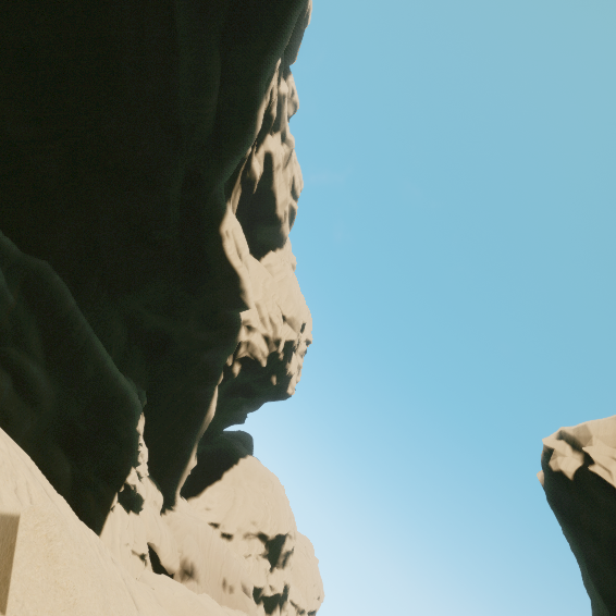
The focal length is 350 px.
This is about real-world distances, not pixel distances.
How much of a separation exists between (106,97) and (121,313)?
39.1ft

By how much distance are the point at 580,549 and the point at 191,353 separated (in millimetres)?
26919

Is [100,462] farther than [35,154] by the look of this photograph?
Yes

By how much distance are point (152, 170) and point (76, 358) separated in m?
10.0

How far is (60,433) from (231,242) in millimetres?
16327

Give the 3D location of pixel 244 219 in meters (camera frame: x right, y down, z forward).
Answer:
(-8.31, -11.17, 44.45)

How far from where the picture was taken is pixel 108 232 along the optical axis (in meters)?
18.3

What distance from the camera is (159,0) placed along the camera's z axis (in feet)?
45.9

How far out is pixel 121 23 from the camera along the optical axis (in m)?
14.0

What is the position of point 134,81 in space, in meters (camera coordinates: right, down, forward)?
(-7.79, -10.05, 15.56)

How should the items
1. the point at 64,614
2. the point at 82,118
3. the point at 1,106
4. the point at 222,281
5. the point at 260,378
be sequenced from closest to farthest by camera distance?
the point at 64,614
the point at 1,106
the point at 82,118
the point at 222,281
the point at 260,378

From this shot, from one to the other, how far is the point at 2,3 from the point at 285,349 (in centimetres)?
4100

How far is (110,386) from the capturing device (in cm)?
1697

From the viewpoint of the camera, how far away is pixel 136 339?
23.7 meters

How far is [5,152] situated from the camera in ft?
41.3

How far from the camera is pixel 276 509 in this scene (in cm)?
4152

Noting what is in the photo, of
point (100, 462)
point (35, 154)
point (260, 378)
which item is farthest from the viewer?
point (260, 378)

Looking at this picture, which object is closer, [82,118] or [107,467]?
[82,118]

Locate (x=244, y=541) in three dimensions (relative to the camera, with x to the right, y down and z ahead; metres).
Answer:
(-7.11, 25.59, 36.73)

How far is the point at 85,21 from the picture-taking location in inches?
515

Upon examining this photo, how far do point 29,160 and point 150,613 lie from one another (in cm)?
1669

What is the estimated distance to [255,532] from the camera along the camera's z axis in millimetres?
37644

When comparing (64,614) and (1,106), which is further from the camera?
(1,106)
